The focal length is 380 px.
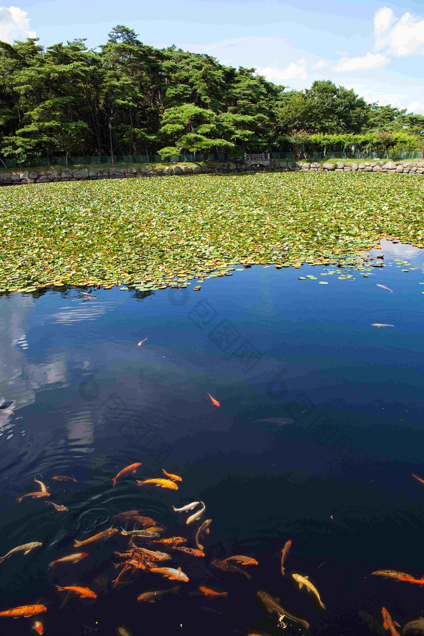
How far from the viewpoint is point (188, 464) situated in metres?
2.84

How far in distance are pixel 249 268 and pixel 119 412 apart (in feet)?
15.4

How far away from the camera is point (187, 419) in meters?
3.32

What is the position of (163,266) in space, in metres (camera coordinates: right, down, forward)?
(-0.92, -0.99, 7.25)

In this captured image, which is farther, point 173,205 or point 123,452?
point 173,205

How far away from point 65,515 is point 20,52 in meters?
40.2

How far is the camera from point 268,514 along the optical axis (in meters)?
2.44

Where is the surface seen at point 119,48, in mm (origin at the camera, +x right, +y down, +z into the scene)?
(-8161, -23631, 33188)

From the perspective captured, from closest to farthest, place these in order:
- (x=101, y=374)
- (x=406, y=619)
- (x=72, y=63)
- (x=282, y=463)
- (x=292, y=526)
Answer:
(x=406, y=619), (x=292, y=526), (x=282, y=463), (x=101, y=374), (x=72, y=63)

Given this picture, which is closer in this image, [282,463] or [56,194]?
[282,463]

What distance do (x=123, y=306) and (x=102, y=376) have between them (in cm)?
193

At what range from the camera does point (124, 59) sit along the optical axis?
116 feet

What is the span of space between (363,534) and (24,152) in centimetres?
3538

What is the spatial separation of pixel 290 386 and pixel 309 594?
6.27 ft

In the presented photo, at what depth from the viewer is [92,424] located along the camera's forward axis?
3324 millimetres

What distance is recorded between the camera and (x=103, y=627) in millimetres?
1890

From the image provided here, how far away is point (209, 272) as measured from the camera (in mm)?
7027

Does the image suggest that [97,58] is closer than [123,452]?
No

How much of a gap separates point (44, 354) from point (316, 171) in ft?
113

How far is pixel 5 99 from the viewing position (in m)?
32.1

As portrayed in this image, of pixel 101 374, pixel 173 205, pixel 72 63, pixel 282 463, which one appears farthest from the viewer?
pixel 72 63

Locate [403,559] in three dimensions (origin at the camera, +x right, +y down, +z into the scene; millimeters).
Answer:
(1094, 1378, 2158)

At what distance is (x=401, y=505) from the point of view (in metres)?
2.48
